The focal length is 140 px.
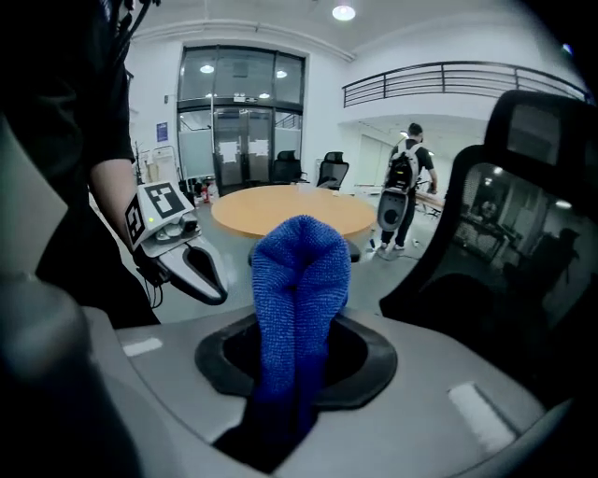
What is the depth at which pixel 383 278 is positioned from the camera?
128.6 cm

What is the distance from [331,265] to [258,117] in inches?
185.28

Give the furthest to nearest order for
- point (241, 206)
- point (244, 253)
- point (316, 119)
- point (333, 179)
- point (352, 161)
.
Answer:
point (352, 161), point (316, 119), point (333, 179), point (244, 253), point (241, 206)

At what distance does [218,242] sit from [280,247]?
2007mm

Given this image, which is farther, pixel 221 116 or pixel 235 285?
pixel 221 116

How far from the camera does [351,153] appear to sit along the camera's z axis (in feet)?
15.027

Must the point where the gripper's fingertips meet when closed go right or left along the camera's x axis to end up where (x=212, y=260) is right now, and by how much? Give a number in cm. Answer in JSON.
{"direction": "left", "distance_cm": 13.0}

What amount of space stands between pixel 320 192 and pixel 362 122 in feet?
15.728

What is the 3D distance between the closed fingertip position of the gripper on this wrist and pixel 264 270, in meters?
0.043

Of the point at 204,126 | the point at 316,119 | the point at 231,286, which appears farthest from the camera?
the point at 316,119

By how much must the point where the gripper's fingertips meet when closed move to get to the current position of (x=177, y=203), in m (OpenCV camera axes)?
(-0.177, -0.097, 0.069)

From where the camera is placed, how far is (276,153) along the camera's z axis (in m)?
3.956

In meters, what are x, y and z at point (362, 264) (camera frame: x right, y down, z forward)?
(0.713, 0.358, 1.486)

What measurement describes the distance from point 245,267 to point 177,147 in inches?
147.45

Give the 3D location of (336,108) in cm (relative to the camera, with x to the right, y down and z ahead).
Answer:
(124.2, -403.9, 362.5)

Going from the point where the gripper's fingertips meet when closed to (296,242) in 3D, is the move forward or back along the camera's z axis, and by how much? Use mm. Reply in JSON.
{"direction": "back", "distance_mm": 25}

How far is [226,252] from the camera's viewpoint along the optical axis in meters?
1.589

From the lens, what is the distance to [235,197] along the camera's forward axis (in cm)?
89.3

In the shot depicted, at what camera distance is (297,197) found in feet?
3.079

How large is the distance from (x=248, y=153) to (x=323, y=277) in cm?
442.2

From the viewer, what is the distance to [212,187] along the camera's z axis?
3150 mm

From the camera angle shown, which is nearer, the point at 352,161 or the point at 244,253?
the point at 244,253

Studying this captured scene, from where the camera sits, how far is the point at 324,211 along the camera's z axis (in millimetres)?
720

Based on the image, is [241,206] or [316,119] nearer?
[241,206]

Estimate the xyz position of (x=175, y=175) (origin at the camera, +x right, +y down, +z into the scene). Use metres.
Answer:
(-2.914, -1.368, 2.563)

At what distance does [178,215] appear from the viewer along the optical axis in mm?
170

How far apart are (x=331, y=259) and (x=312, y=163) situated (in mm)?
4717
